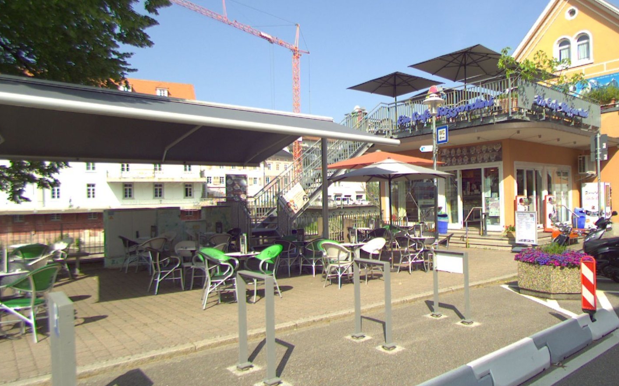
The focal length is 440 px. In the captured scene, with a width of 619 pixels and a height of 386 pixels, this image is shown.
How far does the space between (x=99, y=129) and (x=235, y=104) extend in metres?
2.69

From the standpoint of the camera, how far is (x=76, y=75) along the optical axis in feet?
32.2

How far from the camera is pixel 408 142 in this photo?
50.7 feet

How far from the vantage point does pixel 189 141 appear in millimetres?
10352

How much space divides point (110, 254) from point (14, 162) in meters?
3.84

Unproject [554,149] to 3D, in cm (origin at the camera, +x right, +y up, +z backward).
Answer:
(890, 154, -1507)

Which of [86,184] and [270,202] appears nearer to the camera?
[270,202]

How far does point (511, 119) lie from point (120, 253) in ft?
38.5

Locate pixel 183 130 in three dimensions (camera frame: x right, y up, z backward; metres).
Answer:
(-2.69, 1.30, -9.68)

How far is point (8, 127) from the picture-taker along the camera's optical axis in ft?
27.6

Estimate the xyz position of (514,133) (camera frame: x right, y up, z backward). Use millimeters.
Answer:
(6417, 1791, -13126)

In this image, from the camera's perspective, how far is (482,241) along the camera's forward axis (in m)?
13.2

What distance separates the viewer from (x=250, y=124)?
6.55 meters

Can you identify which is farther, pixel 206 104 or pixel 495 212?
pixel 495 212

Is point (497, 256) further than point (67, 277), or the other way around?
point (497, 256)

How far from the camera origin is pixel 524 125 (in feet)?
39.5

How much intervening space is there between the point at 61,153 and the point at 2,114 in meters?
2.19

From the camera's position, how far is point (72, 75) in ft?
31.9

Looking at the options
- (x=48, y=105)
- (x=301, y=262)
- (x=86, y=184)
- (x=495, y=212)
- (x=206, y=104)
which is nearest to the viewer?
(x=48, y=105)

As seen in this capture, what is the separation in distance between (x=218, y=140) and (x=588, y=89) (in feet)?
45.0

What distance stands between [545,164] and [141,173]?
52.0 meters

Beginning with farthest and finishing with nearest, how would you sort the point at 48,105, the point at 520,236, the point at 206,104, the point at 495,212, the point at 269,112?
the point at 495,212 > the point at 520,236 > the point at 269,112 > the point at 206,104 > the point at 48,105

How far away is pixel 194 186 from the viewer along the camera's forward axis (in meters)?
60.7
